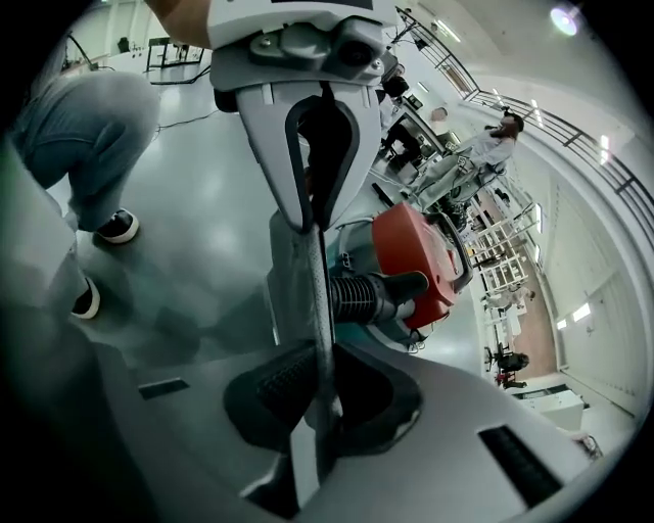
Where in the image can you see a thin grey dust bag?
(310, 297)

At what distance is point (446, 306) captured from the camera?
17.9 cm

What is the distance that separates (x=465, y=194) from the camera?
49.28 inches

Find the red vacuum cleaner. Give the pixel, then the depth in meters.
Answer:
(422,259), 0.164 meters

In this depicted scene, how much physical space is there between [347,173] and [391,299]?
12.8 cm

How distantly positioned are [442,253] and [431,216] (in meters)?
0.071

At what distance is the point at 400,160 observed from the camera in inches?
85.30

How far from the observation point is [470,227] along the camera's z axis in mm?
1878

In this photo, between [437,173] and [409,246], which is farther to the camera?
[437,173]

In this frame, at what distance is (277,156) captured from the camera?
87mm

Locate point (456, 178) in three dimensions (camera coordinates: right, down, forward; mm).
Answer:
(1225, -824, 1127)

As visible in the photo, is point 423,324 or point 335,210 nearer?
point 335,210

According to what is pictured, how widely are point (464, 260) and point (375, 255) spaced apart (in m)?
0.143

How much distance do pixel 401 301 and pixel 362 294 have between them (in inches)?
1.91

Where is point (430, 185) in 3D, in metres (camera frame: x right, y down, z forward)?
(1.100, -0.849, 1.395)

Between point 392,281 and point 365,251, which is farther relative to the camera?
point 365,251

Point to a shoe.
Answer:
(117,227)

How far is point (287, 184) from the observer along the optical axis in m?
0.094

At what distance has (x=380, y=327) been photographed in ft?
0.645

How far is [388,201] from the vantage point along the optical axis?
116.9cm
